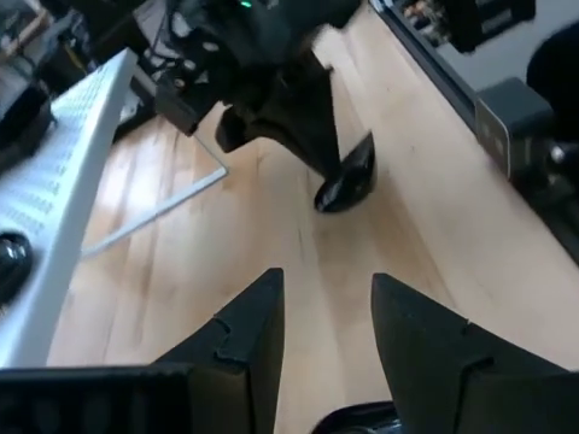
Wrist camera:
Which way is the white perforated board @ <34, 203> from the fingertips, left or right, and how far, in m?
Left: 0.162m
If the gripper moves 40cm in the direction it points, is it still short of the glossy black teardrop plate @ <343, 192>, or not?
No
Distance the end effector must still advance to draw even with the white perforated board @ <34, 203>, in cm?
11.9cm
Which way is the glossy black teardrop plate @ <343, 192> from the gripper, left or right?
Right
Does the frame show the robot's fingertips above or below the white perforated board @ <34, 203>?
Below
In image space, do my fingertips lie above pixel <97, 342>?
Yes
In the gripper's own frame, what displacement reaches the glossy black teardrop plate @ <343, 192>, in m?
Right: 0.026m, down: 0.026m, forward: 0.190m
